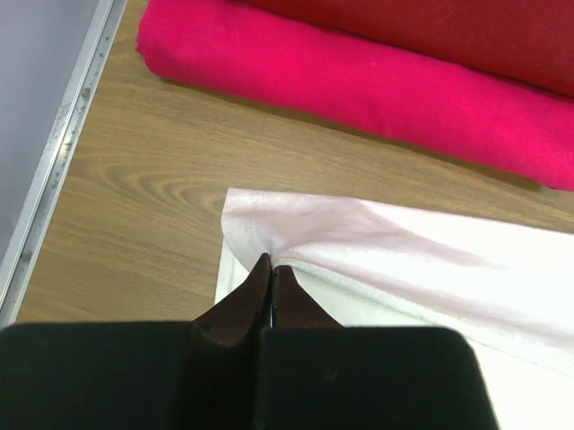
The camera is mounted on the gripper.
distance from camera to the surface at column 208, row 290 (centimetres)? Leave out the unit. 21.5
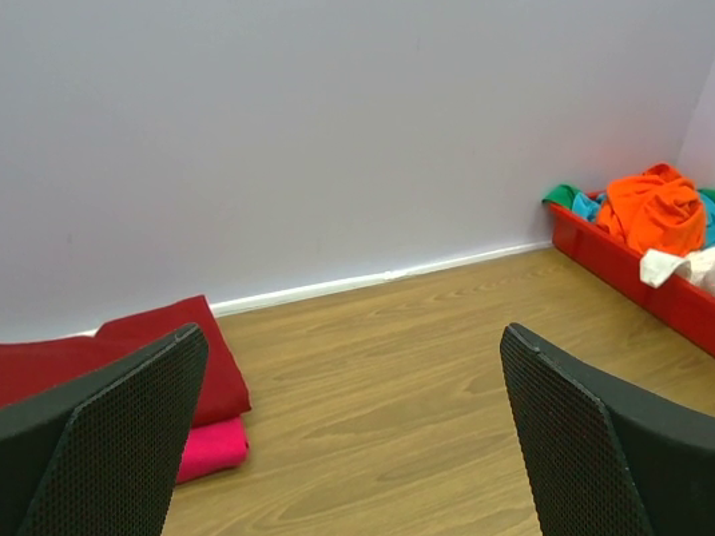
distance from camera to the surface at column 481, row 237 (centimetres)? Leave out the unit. 85.0
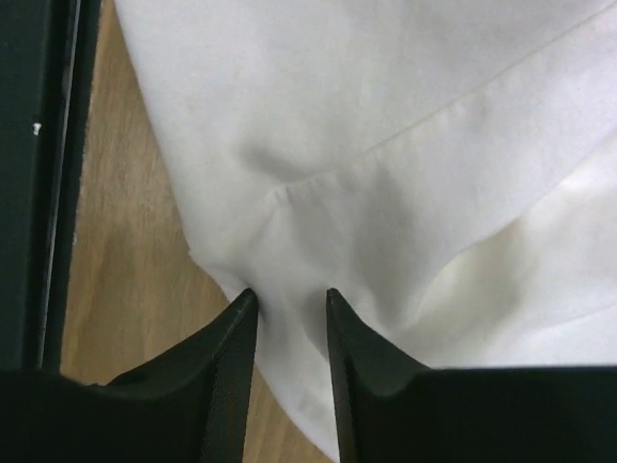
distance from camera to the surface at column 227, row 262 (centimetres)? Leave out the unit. 14.4
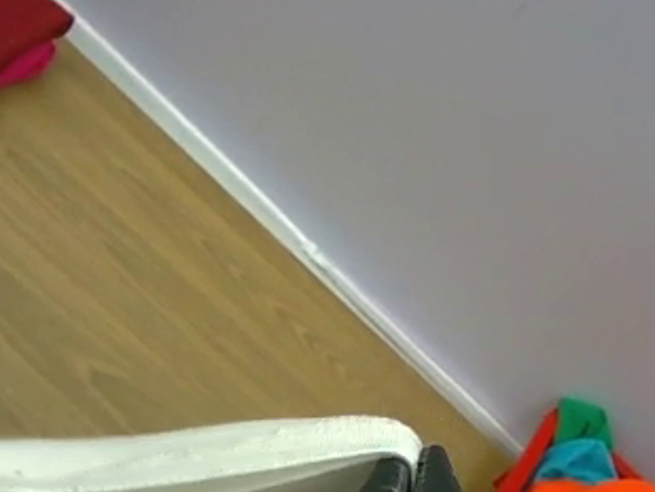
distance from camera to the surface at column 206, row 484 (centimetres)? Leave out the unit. 17.2
